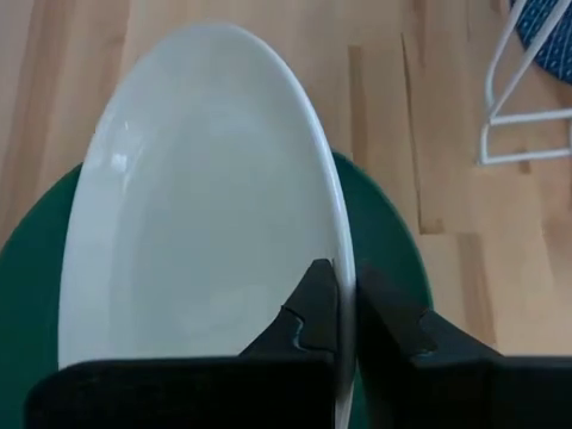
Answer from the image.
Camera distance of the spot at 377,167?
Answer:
10.7 inches
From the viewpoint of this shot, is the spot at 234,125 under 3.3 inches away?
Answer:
No
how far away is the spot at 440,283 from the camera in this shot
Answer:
9.7 inches
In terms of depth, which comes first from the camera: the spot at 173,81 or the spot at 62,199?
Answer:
The spot at 173,81
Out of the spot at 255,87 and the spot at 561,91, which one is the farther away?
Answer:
The spot at 561,91
